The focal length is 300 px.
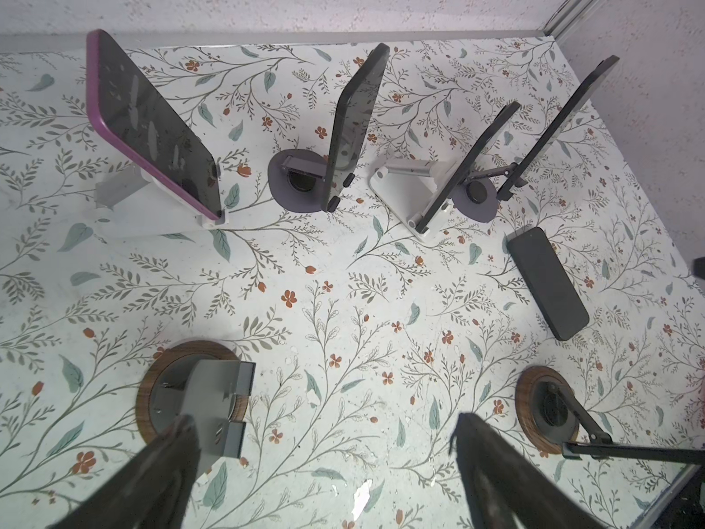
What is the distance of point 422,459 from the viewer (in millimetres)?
320

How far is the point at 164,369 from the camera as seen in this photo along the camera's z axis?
0.828 ft

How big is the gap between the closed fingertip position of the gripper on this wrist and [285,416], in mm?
217

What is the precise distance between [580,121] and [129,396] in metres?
0.82

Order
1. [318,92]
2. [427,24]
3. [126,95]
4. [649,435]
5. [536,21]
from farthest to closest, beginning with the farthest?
1. [536,21]
2. [427,24]
3. [649,435]
4. [318,92]
5. [126,95]

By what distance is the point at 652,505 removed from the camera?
1.341 ft

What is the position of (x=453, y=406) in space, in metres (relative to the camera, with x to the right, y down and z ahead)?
(0.114, 0.152, 0.349)

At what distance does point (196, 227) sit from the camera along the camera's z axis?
293 millimetres

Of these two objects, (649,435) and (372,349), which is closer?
(372,349)

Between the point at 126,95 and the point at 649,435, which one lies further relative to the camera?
the point at 649,435

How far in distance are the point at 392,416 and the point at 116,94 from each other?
34.7cm

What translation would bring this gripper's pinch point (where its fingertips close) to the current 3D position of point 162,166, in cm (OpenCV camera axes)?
(-13.1, -11.7, 11.2)

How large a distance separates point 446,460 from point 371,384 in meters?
0.11

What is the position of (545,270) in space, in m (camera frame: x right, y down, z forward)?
(0.274, 0.009, 0.446)

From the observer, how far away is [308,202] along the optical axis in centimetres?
35.3

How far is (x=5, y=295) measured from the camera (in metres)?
0.23

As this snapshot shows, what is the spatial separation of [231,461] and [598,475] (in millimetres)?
440

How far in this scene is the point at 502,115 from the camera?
26.3cm

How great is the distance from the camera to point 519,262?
43.6 cm

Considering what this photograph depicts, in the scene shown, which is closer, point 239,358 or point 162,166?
point 162,166

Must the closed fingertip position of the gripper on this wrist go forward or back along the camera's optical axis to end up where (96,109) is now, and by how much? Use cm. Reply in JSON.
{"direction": "forward", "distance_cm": 6.1}

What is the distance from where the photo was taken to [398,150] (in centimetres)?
42.7

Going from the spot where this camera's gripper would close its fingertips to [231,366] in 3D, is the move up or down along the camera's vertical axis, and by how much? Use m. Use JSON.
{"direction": "down", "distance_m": 0.026}

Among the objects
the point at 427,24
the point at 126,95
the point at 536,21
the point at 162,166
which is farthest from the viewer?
the point at 536,21

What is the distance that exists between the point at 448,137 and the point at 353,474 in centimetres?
44.2

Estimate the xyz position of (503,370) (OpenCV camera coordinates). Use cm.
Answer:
(18.7, 12.5, 38.6)

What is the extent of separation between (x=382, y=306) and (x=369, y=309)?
0.71 inches
